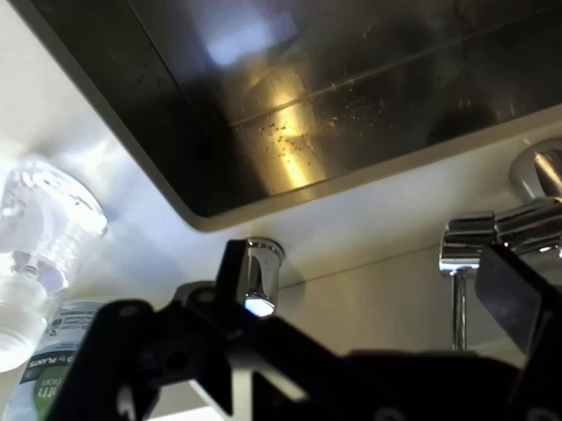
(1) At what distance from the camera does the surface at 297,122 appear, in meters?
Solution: 0.452 meters.
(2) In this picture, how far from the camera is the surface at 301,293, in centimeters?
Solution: 41.1 centimeters.
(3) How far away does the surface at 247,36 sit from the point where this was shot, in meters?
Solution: 0.419 meters.
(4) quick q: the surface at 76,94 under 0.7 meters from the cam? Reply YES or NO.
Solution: YES.
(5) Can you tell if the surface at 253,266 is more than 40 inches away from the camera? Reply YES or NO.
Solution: NO.
